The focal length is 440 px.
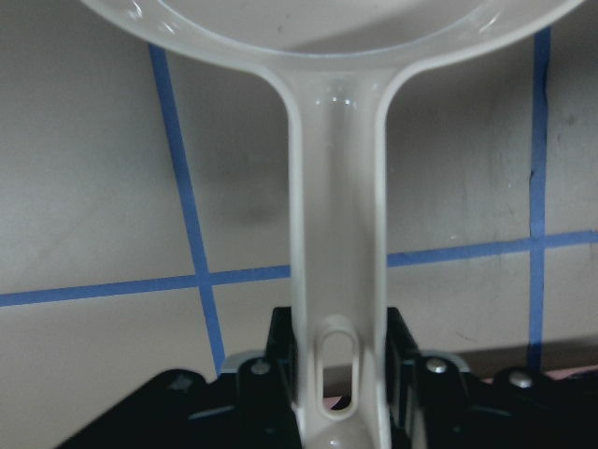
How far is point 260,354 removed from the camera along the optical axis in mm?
119

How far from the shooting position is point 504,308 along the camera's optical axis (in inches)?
12.56

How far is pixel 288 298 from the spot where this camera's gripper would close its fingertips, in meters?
0.164

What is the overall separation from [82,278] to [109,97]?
0.430 feet

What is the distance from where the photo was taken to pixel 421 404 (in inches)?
3.76

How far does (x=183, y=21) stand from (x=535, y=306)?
0.969ft

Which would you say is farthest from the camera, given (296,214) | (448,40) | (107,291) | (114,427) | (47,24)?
(107,291)

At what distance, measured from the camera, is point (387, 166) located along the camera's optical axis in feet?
0.953

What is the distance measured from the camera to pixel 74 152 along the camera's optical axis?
0.290 m

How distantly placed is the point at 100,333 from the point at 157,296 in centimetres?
5.6

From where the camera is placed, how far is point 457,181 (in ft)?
0.960

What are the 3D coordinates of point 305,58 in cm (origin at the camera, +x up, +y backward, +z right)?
(7.0, -18.6, -0.1)

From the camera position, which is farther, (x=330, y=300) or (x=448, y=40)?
(x=448, y=40)

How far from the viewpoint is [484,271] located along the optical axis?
0.311 meters

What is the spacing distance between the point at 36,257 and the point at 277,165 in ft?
0.612

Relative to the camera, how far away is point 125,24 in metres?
0.158

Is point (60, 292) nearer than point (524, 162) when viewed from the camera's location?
No

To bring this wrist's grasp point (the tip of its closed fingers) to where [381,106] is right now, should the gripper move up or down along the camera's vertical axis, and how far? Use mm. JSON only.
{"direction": "up", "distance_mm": 77}

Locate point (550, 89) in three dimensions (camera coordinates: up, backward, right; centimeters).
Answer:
(8.4, -27.5, 15.4)

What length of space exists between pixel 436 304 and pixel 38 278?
290mm

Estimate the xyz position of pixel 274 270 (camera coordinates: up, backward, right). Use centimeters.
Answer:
(-3.4, -31.3, -2.3)

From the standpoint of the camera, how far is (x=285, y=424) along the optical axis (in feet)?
0.273

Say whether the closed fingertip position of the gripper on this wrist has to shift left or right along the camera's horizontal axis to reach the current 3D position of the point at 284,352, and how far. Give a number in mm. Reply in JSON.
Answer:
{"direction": "left", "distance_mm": 18}

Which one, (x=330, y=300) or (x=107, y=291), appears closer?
(x=330, y=300)

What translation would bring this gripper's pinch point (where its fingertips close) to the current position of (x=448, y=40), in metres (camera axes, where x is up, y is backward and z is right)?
(0.117, -0.028, 0.049)

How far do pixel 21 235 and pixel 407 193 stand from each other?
0.272 meters

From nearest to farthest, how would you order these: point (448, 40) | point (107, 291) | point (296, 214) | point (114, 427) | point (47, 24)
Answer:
point (114, 427), point (296, 214), point (448, 40), point (47, 24), point (107, 291)
